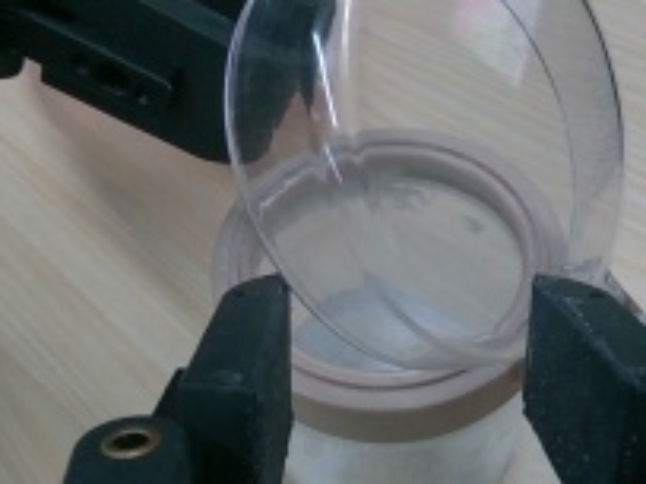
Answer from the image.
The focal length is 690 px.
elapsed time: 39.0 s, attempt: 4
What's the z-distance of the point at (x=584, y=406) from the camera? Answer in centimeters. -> 7.8 cm
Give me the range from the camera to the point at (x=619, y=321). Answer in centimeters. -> 8.2 cm
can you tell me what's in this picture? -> a clear round container with a beige-brown ring around its rim and a see-through lid tilted open sits between two black gripper fingers on a light wood-grain surface.
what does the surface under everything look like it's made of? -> light-coloured wood
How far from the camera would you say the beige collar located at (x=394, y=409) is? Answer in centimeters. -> 14.2 cm
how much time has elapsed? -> 39.0 s
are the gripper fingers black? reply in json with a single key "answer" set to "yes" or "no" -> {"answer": "yes"}
